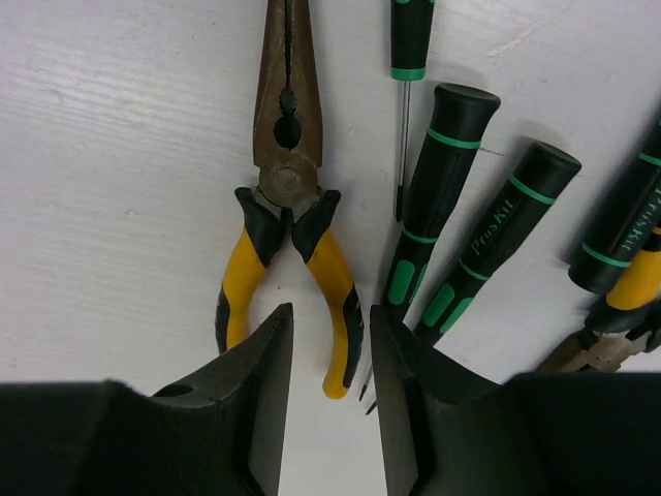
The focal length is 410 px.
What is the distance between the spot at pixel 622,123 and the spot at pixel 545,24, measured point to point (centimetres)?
The distance separating the spot at pixel 622,123 and the spot at pixel 545,24 is roughly 4.3 centimetres.
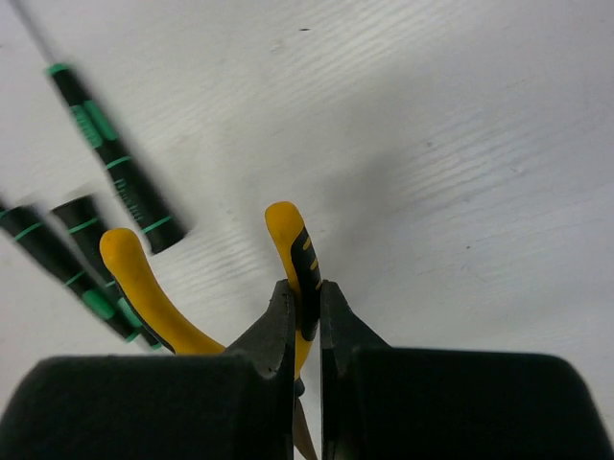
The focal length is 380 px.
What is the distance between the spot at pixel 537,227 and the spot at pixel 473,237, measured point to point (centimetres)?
The distance separating the spot at pixel 537,227 and the spot at pixel 473,237 is roughly 2.8 centimetres.
